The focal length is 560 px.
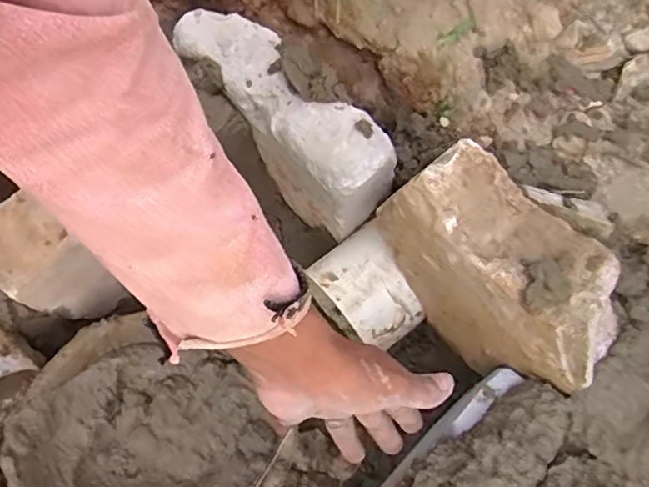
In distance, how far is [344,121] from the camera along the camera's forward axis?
19.71 inches

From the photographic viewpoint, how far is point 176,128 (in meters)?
0.233

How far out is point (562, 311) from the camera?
1.272ft

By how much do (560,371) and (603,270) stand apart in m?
0.082

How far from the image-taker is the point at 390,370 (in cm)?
34.4

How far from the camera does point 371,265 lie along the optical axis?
538mm

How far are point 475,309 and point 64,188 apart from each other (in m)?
0.339

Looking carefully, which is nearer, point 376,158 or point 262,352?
point 262,352

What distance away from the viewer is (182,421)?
0.549 metres

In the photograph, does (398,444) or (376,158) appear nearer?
(398,444)

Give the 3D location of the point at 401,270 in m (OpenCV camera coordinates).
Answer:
(0.073, 0.025, 0.526)

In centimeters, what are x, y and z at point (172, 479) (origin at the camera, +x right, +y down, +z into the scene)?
(-14.7, 22.7, 54.0)

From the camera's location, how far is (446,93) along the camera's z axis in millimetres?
554

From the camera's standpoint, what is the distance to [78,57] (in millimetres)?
192

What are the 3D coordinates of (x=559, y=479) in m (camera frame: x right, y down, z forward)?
(0.174, 0.174, 0.414)

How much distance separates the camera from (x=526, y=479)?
1.275 feet

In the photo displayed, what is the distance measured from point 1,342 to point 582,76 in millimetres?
606

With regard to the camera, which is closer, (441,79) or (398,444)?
(398,444)

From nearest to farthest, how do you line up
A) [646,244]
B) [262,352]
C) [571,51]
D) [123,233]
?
1. [123,233]
2. [262,352]
3. [646,244]
4. [571,51]

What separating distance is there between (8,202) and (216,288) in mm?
336

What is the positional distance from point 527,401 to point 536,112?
27.1 centimetres

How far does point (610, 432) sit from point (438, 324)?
17.4 centimetres

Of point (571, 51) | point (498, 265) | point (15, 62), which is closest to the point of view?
point (15, 62)
